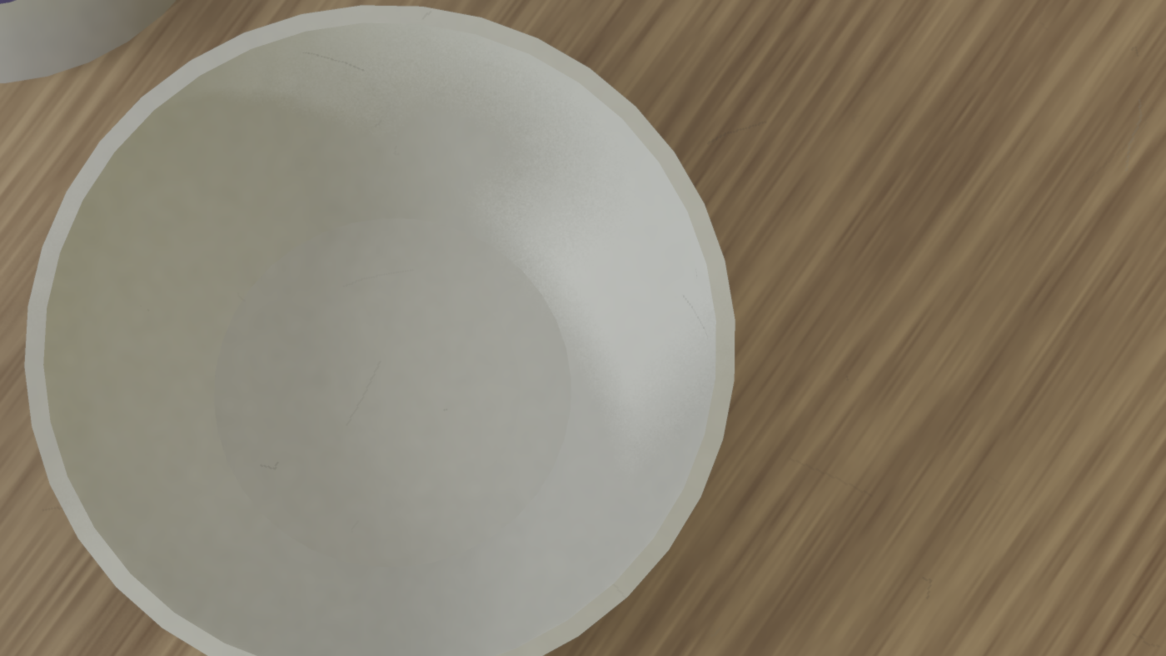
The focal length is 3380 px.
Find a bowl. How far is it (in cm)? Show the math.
Position in the image: (380, 343)
Edge pixels: (27, 330), (734, 330)
Apparent span = 734 - 27 = 707 px
Physical span ≈ 11.2 cm
Depth = focal length · physical span / apparent span = 3380 · 11.2 / 707 = 53.5 cm
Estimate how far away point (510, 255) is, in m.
0.576
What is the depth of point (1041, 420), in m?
0.575
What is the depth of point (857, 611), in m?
0.567
